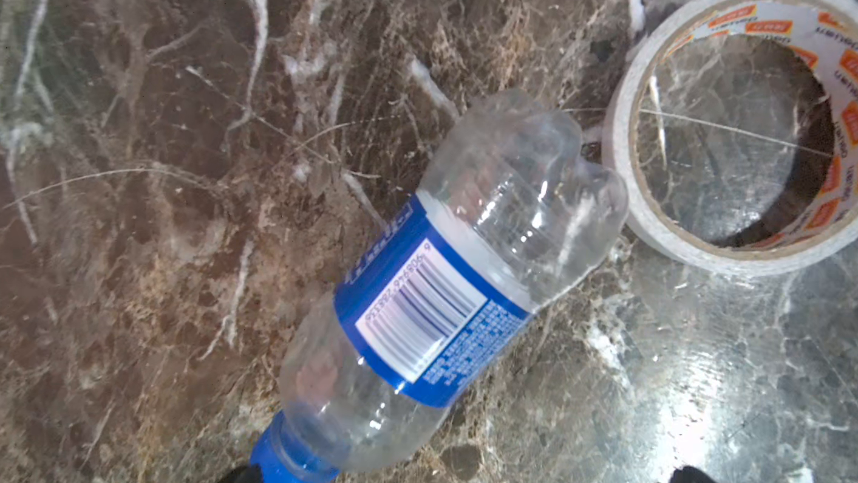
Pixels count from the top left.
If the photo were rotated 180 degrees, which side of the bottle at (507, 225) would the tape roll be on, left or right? Left.
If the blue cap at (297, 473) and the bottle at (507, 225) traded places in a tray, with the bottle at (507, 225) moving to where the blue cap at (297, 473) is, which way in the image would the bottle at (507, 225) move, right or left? Left.
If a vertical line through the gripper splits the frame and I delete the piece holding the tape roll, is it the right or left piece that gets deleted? Right.
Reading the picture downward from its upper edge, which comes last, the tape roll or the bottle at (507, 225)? The bottle.
